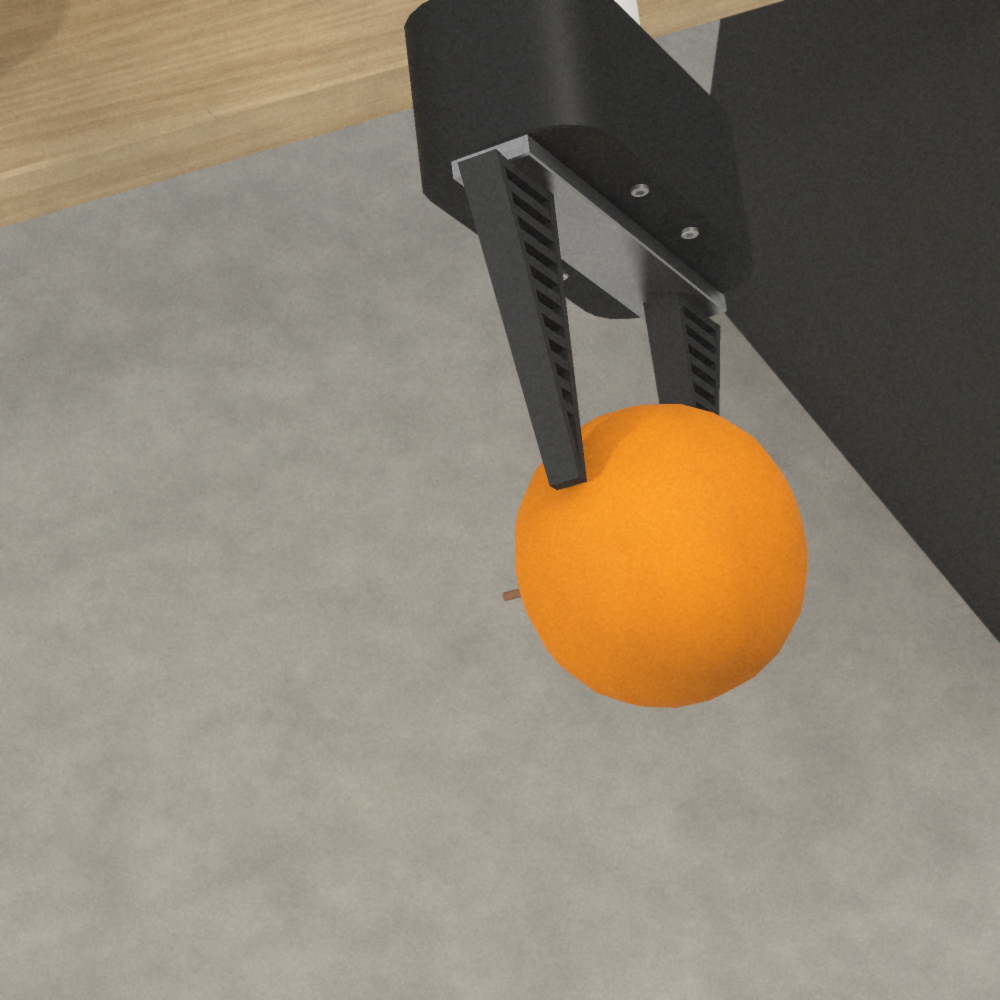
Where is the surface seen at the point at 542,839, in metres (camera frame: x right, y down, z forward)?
(0.032, 0.257, 1.777)

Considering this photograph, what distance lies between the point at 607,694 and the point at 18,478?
1.45 m

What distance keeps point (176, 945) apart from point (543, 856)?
28.1 cm

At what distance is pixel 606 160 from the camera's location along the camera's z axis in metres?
0.62

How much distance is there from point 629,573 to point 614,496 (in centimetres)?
2.0

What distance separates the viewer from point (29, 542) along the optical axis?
195.4 centimetres

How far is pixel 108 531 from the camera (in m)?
1.97

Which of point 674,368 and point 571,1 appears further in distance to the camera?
point 674,368

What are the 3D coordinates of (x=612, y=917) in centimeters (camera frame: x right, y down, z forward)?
(8.3, 30.8, 173.4)

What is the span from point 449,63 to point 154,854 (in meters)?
1.22

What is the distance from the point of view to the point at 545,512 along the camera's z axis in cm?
60.3

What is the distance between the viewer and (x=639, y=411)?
61.4cm

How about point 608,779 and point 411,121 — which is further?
point 411,121

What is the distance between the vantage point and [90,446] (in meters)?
2.03

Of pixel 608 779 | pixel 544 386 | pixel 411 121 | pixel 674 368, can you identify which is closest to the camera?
pixel 544 386

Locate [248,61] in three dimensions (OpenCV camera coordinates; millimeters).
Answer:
(-116, -202, 1082)

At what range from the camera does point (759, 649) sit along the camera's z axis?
1.981ft

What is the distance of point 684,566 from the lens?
58.6 cm

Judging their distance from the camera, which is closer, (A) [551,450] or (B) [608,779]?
(A) [551,450]

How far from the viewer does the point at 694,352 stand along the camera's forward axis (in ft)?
2.28

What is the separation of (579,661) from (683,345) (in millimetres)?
122

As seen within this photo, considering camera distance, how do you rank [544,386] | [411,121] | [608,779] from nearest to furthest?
[544,386] → [608,779] → [411,121]

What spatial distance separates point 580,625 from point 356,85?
0.54m
